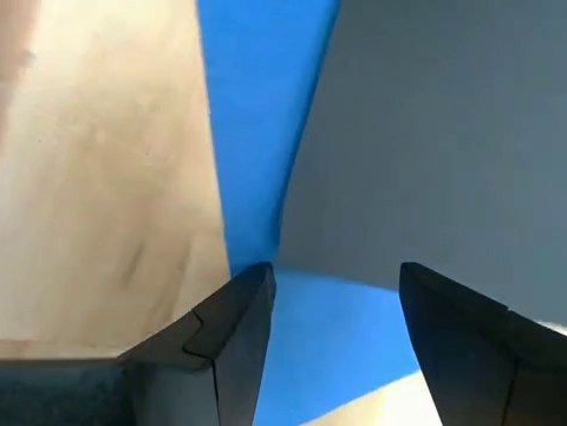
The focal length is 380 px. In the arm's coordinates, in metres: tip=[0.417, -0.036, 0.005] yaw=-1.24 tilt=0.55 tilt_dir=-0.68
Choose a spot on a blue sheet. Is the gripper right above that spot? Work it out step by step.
Blue sheet: at (265, 141)
Where the gripper would land: (321, 270)
Error right in the image ≈ -0.019 m
Error up in the image ≈ 0.038 m
Image right, in the arm's axes = (cos(yaw), sin(yaw)) = (cos(-1.24), sin(-1.24)) = (0.325, -0.946)
Image up, in the arm's axes = (-sin(yaw), cos(yaw)) = (0.946, 0.325)
Move = error right * image right + error up * image up = -0.019 * (0.325, -0.946) + 0.038 * (0.946, 0.325) = (0.030, 0.030) m
New position = tip + move = (0.417, -0.036) + (0.030, 0.030) = (0.447, -0.006) m
Distance to move = sqrt(0.030^2 + 0.030^2) = 0.042 m
Lined up (within 0.02 m)? 0.042 >= 0.02, so no
